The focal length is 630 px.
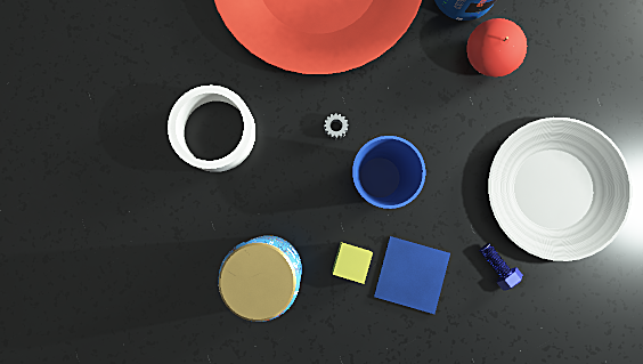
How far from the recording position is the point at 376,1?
0.751 metres

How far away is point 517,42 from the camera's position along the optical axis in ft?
2.286

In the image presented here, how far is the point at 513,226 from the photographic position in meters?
0.727

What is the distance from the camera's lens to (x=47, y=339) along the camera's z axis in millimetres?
727

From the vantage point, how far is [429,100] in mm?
751

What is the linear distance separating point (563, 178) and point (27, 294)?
25.03 inches

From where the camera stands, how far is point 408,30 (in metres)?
0.755

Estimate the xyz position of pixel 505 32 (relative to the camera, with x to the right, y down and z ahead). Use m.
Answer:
(0.203, -0.165, 0.696)

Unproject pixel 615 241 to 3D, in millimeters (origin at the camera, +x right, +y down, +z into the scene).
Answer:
(340, 68, 744)

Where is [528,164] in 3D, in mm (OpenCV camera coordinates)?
(241, -20, 744)

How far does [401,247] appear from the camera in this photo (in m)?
0.734

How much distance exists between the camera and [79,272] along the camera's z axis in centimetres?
73.2

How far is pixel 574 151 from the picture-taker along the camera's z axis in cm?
74.3

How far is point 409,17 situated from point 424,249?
0.269 m
